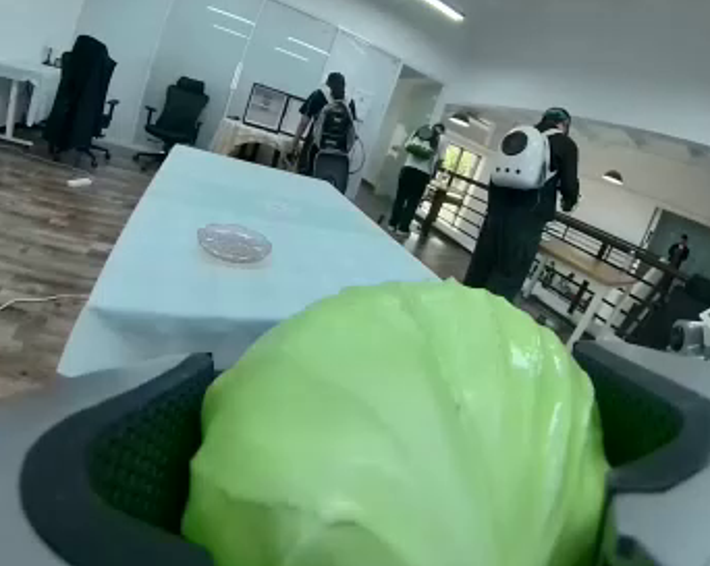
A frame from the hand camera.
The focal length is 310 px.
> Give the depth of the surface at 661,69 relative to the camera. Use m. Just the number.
1.81
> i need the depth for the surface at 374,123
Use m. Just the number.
4.40
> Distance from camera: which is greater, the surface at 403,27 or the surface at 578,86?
surface at 403,27
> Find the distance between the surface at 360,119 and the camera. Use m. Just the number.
4.28
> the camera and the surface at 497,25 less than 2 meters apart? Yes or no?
no
